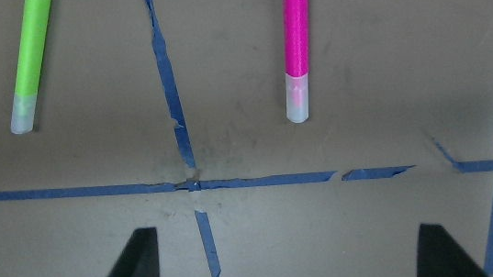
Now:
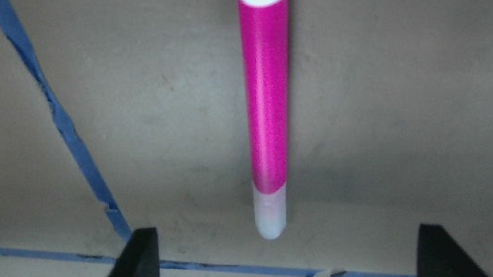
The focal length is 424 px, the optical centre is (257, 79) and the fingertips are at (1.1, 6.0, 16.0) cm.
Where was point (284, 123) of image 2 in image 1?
[306, 21]
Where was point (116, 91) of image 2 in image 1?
[198, 13]
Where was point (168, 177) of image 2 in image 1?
[225, 87]
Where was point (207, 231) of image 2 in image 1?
[249, 139]
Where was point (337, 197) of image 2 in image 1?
[342, 90]
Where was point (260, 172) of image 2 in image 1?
[291, 60]
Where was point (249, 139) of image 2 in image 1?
[284, 36]
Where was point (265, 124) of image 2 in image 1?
[295, 19]
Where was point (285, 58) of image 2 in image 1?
out of view
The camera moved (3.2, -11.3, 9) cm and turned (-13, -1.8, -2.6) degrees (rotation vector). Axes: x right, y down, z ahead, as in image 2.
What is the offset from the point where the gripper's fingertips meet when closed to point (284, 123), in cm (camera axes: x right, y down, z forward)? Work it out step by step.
Match in image 1: (306, 21)
Lens distortion: small
With the camera's turn undone = (306, 21) rotated by (13, 1.8, 2.6) degrees = (328, -80)
Shift in y = -80 - 123 = -203 px
Pixels from centre = -80 - 79 = -159 px
Depth = (focal length * move down - pixels from centre * move ahead) / shift = (424 * (-11.3) - (-159) * 9) / (-203) = (-4791.2 - (-1431)) / (-203) = -3360.2 / (-203) = 16.6 cm
Right of the camera = (x - centre x) * depth / focal length = (284 - 257) * 16.6 / 424 = 1.1 cm
Down from the camera = (y - centre y) * depth / focal length = (123 - 79) * 16.6 / 424 = 1.7 cm
From the fingertips = (right, down, depth) - fingertips = (1.1, 1.7, 16.6) - (1.1, 6.0, 16.0) = (0.0, -4.3, 0.6) cm
Is that point where the fingertips would close? no
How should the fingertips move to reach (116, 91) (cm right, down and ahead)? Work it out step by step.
Match in image 1: (198, 13)
Lens distortion: small
With the camera's turn undone = (198, 13) rotated by (13, 1.8, 2.6) degrees = (214, -93)
Shift in y = -93 - 91 = -184 px
Pixels from centre = -93 - 79 = -172 px
Depth = (focal length * move down - pixels from centre * move ahead) / shift = (424 * (-11.3) - (-172) * 9) / (-184) = (-4791.2 - (-1548)) / (-184) = -3243.2 / (-184) = 17.6 cm
Right of the camera = (x - centre x) * depth / focal length = (116 - 257) * 17.6 / 424 = -5.9 cm
Down from the camera = (y - centre y) * depth / focal length = (91 - 79) * 17.6 / 424 = 0.5 cm
From the fingertips = (right, down, depth) - fingertips = (-5.9, 0.5, 17.6) - (1.1, 6.0, 16.0) = (-7.0, -5.5, 1.6) cm
Is that point where the fingertips would close? no
